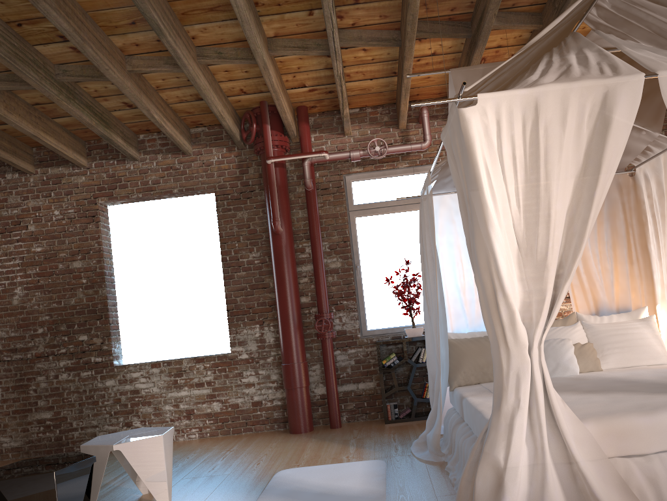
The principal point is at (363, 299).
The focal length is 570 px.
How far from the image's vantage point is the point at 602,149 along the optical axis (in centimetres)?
264

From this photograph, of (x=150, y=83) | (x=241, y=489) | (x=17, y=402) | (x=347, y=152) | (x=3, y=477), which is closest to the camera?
(x=3, y=477)

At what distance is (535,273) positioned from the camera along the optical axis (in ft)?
8.83

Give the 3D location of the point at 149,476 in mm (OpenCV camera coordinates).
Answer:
(-1386, 1151, 3758)

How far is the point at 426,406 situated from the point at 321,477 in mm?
2278

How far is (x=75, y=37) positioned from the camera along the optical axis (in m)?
3.91

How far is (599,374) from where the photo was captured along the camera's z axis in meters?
4.24

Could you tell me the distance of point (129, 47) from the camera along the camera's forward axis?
15.0ft

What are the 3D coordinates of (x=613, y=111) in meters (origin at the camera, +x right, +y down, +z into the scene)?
(1.16, -0.87, 2.64)

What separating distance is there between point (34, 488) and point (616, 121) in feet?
11.3

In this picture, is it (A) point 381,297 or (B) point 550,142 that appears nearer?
(B) point 550,142

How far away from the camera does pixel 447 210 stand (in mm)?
4910

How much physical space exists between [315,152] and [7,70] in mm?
2674

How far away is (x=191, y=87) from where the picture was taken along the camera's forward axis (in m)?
5.37

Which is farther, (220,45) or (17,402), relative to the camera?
(17,402)

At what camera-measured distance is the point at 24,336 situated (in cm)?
629

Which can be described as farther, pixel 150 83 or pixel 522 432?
pixel 150 83

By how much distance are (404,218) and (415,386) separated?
182 centimetres

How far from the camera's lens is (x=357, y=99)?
19.8 ft

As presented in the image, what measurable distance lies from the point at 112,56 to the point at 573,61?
3422mm

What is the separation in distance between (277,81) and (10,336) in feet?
13.4

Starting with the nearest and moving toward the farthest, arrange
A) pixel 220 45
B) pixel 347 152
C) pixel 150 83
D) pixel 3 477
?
pixel 3 477 < pixel 220 45 < pixel 150 83 < pixel 347 152

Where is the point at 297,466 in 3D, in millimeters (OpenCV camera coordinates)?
(-506, 1313, 4537)
